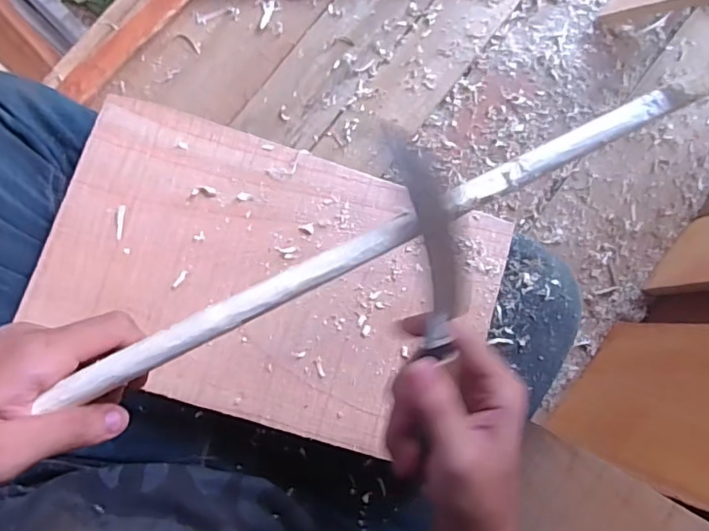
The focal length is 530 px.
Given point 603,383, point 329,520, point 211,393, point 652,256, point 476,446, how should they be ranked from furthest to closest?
point 652,256, point 603,383, point 329,520, point 211,393, point 476,446

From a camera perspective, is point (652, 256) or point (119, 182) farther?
point (652, 256)

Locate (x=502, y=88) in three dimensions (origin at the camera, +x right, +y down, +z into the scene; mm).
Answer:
(186, -221, 665)

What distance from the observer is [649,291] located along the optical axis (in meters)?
0.63

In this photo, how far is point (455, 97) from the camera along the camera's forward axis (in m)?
0.66

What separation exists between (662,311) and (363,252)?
1.709ft

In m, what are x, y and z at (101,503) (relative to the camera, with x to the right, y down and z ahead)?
(-0.170, 0.161, 0.364)

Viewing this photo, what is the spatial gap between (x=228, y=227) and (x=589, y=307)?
0.45 metres

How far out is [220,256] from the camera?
1.322 ft

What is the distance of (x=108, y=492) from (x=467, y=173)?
1.624 feet

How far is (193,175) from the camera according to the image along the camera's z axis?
0.41m

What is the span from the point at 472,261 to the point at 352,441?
0.17m

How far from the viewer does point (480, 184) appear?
0.24 m

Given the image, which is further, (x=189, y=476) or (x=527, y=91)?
(x=527, y=91)

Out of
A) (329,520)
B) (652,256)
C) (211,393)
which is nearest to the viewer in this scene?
(211,393)

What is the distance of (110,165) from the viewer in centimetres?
40.5

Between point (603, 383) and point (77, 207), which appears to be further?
point (603, 383)

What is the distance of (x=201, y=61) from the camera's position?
65.1 centimetres

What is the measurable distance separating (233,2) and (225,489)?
550 mm

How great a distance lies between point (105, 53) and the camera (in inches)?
25.00

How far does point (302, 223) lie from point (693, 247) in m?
0.47

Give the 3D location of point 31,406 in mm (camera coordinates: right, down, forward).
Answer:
(-143, 63, 244)
